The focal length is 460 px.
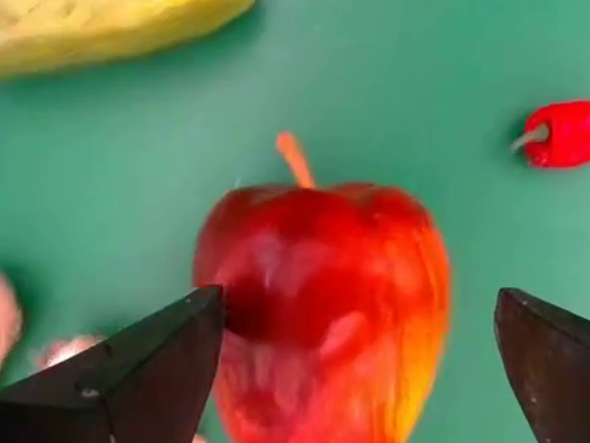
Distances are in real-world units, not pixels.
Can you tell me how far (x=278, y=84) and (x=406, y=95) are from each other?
50 millimetres

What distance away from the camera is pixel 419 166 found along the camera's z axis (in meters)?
0.181

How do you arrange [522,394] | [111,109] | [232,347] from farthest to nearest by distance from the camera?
[111,109] > [232,347] > [522,394]

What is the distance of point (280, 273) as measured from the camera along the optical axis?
0.369ft

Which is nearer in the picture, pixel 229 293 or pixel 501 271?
pixel 229 293

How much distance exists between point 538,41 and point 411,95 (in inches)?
2.18

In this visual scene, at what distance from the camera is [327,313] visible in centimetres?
11.1

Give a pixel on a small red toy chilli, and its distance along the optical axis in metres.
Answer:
(577, 130), 0.165 metres

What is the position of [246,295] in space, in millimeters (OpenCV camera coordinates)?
(-12, 19, 115)

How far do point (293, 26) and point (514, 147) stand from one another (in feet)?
0.325

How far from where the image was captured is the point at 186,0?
0.447 ft

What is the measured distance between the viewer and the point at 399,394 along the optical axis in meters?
0.119

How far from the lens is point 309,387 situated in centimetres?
11.1

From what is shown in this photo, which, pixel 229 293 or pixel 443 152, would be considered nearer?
pixel 229 293

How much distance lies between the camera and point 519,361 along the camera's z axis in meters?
0.090

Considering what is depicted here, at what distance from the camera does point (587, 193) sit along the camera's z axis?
184 mm

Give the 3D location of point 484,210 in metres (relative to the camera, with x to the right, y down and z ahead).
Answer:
(0.077, -0.005, 0.183)
